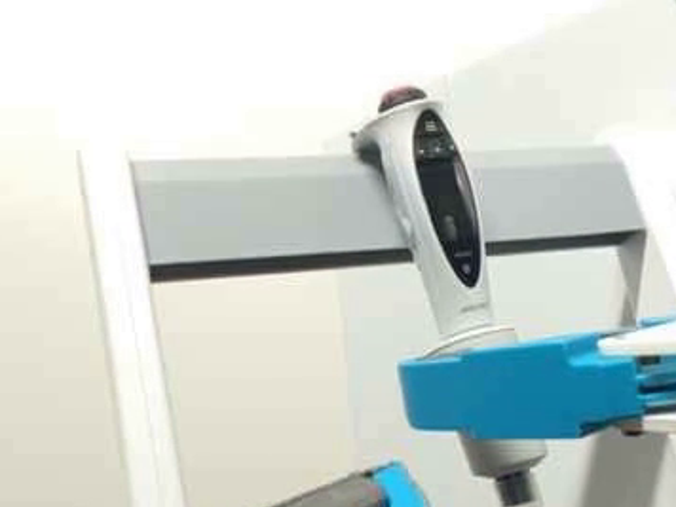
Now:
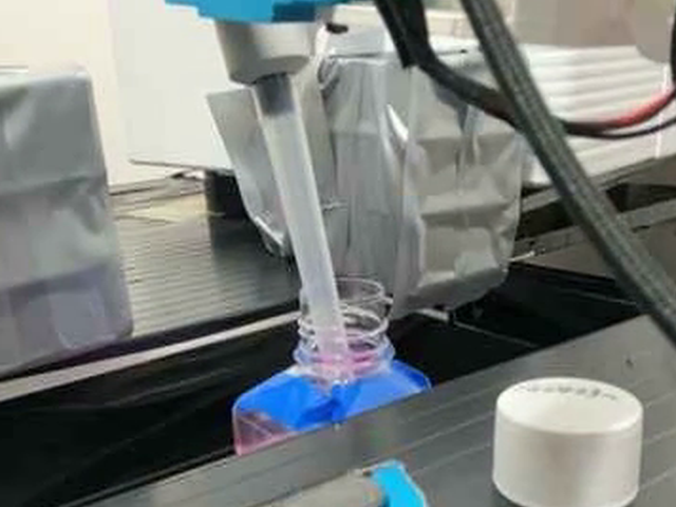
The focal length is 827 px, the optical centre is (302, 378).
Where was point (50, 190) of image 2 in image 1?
out of view
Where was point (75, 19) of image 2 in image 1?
[306, 464]
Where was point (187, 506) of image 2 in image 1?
out of view
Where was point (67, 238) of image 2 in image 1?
out of view
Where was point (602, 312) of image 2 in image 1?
out of view
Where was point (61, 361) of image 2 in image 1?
out of view
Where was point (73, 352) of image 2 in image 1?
out of view
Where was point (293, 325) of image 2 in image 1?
out of view
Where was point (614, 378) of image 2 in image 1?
out of view
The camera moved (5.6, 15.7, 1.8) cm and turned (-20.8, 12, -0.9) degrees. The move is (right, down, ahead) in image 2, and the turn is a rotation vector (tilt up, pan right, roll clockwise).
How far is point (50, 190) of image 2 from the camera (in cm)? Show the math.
Same point in image 1: out of view, so can't triangulate
Estimated depth ~ 33.6 cm
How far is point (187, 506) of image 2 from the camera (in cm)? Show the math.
Same point in image 1: out of view, so can't triangulate
Estimated depth ~ 24.3 cm
